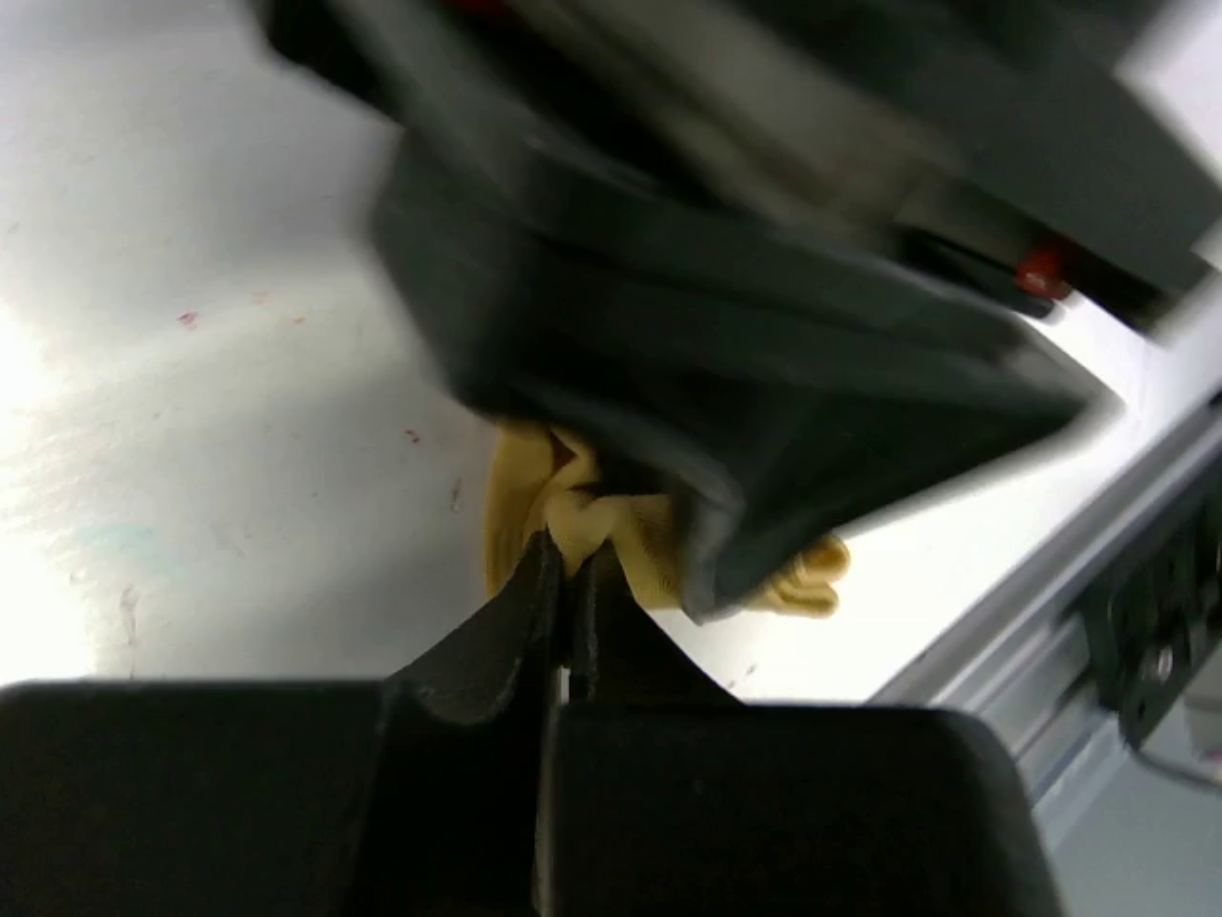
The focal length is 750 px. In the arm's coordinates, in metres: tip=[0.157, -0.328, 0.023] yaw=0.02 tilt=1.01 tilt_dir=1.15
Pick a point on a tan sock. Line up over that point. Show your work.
Tan sock: pixel (512, 501)
Where the gripper would land: (578, 552)
Error right in the picture ≈ -0.012 m
Error up in the picture ≈ 0.010 m
Picture right, in the arm's axes = (cos(yaw), sin(yaw)) = (cos(0.02), sin(0.02)) = (1.000, 0.020)
Picture up, in the arm's axes = (-sin(yaw), cos(yaw)) = (-0.020, 1.000)
Move = error right × picture right + error up × picture up = -0.012 × (1.000, 0.020) + 0.010 × (-0.020, 1.000) = (-0.012, 0.010) m
New position = tip + move = (0.157, -0.328) + (-0.012, 0.010) = (0.145, -0.318) m
Distance to move = √((-0.012)² + 0.010²) = 0.016 m
Lined up to begin with (within 0.02 m)? 0.016 < 0.02, so yes
